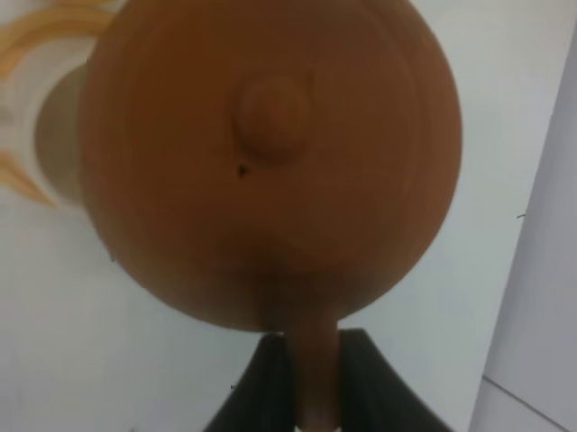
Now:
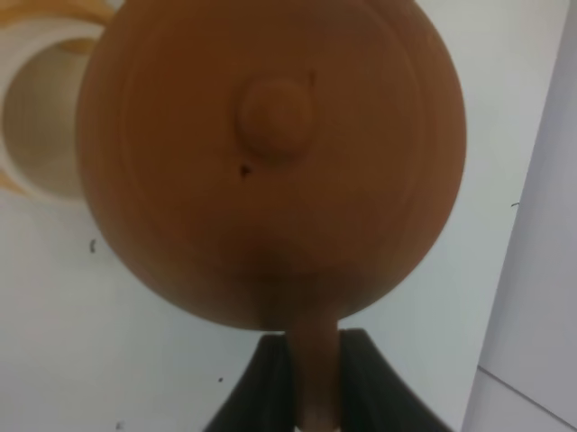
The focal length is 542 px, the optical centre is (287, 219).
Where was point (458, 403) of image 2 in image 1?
[463, 413]
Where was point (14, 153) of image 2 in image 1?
[43, 169]
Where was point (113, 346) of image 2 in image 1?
[128, 354]
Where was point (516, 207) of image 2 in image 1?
[521, 218]
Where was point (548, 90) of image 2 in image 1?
[553, 104]
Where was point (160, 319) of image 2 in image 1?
[174, 329]
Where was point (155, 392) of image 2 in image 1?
[168, 400]
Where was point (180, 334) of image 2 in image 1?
[193, 343]
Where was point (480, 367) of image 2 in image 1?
[485, 377]
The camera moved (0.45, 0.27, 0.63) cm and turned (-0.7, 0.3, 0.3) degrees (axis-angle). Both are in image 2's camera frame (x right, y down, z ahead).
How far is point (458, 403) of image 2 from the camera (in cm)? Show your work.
In image 1: (463, 413)
Lens distortion: small
Without the rotation = (463, 413) rotated by (0.7, -0.3, -0.3) degrees = (460, 404)
Parallax in x = 460 − 458 = 2 px, too small to triangulate
Estimated depth ≈ 52.5 cm
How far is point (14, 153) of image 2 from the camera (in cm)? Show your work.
In image 1: (43, 169)
Lens distortion: small
Without the rotation = (43, 169) rotated by (0.7, -0.3, -0.3) degrees = (39, 163)
Parallax in x = 39 − 14 = 25 px
Pixels from centre = 39 − 287 = -248 px
Depth = (focal length × move right − pixels from centre × move ahead) / parallax = (542 × 0.45 − (-248) × 0.63) / 25 = (243.9 − (-156.24)) / 25 = 400.14 / 25 = 16.0 cm
